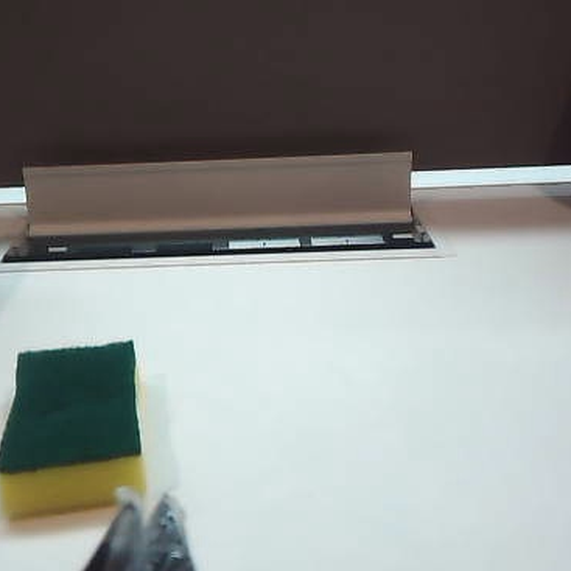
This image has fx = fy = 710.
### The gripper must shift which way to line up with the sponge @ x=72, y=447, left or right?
left

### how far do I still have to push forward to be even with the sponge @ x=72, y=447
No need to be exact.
around 0.18m

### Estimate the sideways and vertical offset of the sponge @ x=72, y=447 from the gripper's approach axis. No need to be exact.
0.07m to the left and 0.19m down

